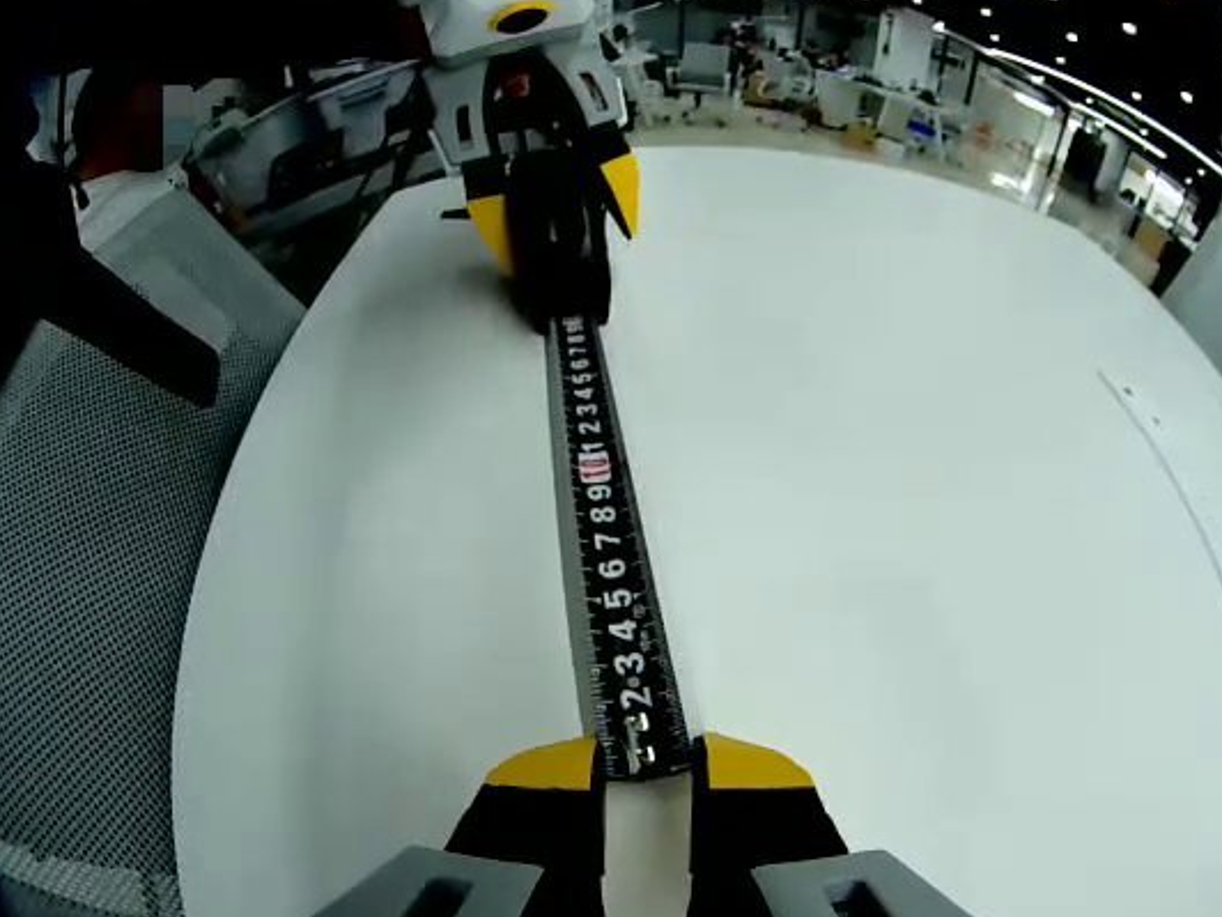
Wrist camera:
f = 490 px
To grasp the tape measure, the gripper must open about 2.6 centimeters.
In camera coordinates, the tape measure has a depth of 13.6 centimeters.
